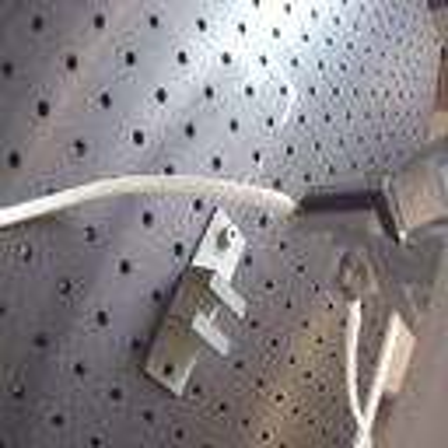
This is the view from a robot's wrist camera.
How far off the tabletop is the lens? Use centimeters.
The camera is at 19.0 centimetres.
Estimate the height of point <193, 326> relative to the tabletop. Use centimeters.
It's 2.9 centimetres up.
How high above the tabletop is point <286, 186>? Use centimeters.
It's 0.0 centimetres up.
